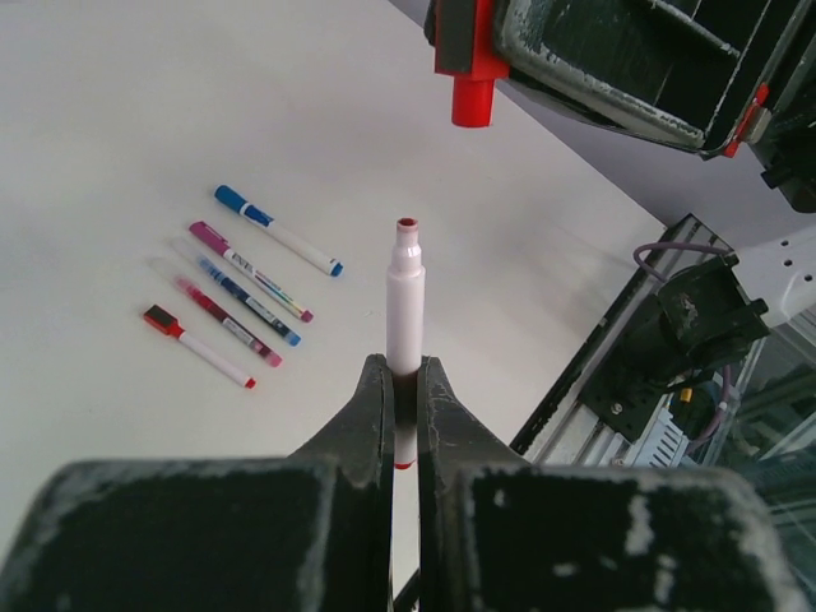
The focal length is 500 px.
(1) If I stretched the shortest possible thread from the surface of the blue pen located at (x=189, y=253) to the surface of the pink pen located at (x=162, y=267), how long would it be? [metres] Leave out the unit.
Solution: 0.013
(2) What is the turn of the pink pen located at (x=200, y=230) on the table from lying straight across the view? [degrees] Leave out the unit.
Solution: 34
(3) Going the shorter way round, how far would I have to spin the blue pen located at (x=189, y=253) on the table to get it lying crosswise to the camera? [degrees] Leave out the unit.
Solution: 36
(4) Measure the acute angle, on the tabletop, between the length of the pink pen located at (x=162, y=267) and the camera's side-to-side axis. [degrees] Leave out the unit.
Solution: 36
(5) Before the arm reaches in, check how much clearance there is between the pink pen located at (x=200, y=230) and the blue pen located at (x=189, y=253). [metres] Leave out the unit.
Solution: 0.009
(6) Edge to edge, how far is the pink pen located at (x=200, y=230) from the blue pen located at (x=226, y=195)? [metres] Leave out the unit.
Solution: 0.033
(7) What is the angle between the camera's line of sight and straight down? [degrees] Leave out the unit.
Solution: 36
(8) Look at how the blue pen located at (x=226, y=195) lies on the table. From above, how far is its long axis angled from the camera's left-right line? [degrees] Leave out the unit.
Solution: 29
